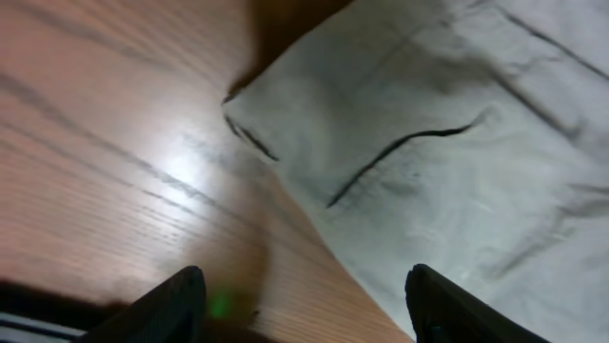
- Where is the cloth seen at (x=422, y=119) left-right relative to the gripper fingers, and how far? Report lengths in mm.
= right by 87
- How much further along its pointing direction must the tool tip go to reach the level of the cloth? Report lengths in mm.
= 154
